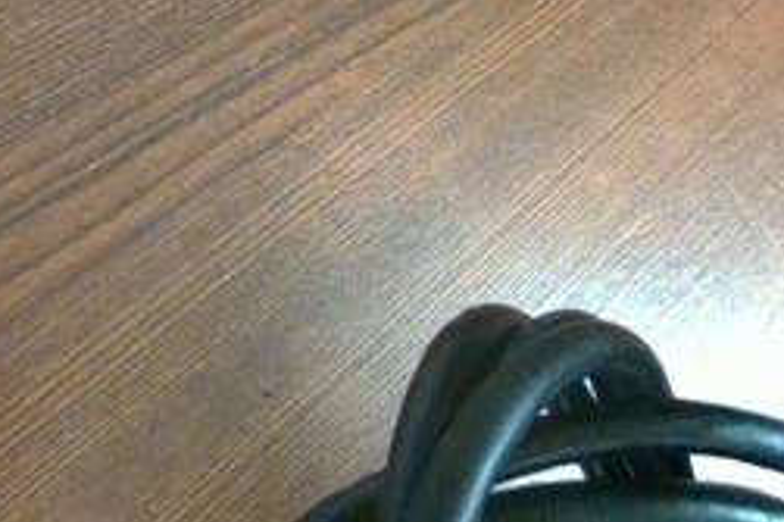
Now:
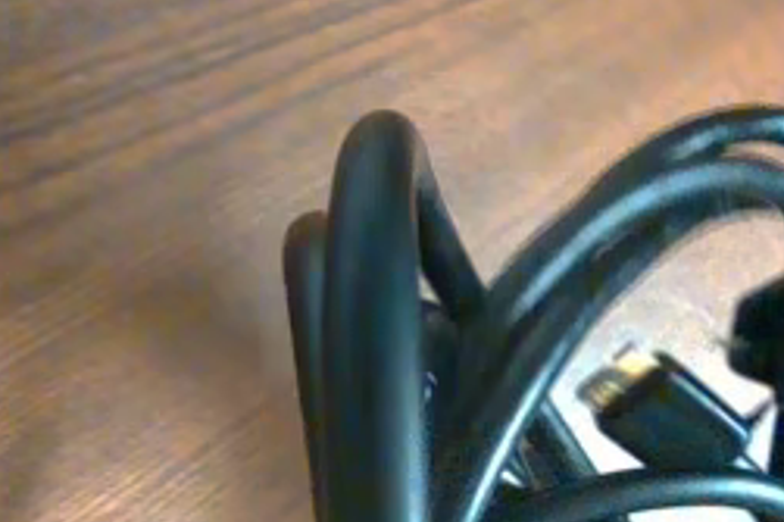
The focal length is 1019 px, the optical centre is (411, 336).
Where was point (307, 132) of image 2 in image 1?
[210, 224]
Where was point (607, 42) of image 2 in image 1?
[560, 45]
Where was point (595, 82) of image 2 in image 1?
[546, 95]
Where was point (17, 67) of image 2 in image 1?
out of view
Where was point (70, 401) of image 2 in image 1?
out of view
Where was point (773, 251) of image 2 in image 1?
[769, 243]
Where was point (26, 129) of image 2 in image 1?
out of view
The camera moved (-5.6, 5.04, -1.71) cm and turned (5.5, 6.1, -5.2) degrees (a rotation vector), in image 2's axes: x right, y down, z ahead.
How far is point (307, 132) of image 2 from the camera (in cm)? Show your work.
Match in image 1: (210, 224)
Lens distortion: small
Without the rotation = (210, 224) rotated by (-5.5, -6.1, 5.2) degrees = (103, 297)
Parallax in x = 103 - 307 = -204 px
Pixels from centre = 103 - 411 = -308 px
Depth = (focal length * move right - pixels from centre * move ahead) / parallax = (1019 * (-5.6) - (-308) * (-1.71)) / (-204) = (-5706.4 - 526.68) / (-204) = -6233.08 / (-204) = 30.6 cm
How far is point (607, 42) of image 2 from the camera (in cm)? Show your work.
Match in image 1: (560, 45)
Lens distortion: small
Without the rotation = (560, 45) rotated by (-5.5, -6.1, 5.2) degrees = (469, 160)
Parallax in x = 469 - 607 = -138 px
Pixels from centre = 469 - 411 = 58 px
Depth = (focal length * move right - pixels from centre * move ahead) / parallax = (1019 * (-5.6) - 58 * (-1.71)) / (-138) = (-5706.4 - (-99.18)) / (-138) = -5607.22 / (-138) = 40.6 cm
